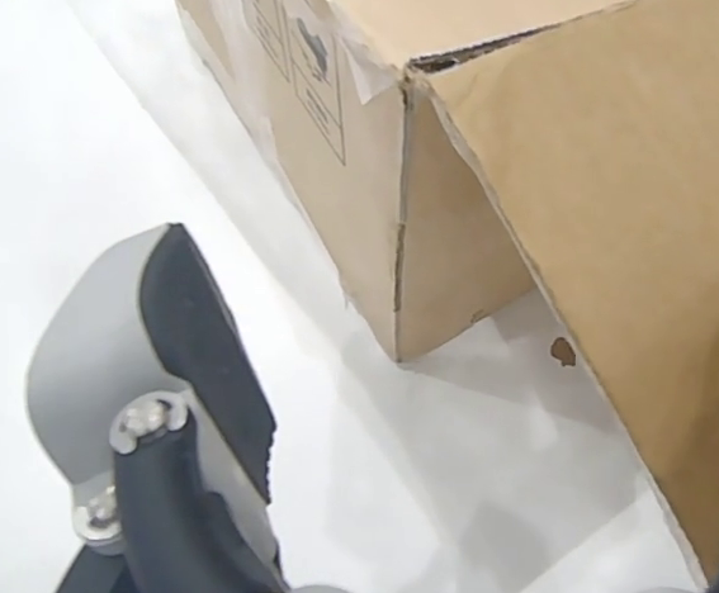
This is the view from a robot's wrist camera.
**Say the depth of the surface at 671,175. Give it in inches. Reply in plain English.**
Somewhere near 5.0 inches.

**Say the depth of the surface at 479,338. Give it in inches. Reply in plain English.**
Somewhere near 10.5 inches.

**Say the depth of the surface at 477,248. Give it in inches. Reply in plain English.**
Somewhere near 8.1 inches.

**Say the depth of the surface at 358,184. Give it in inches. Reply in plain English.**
Somewhere near 7.4 inches.

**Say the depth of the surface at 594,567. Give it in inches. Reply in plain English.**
Somewhere near 8.8 inches.

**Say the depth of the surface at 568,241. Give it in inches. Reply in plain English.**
Somewhere near 4.8 inches.

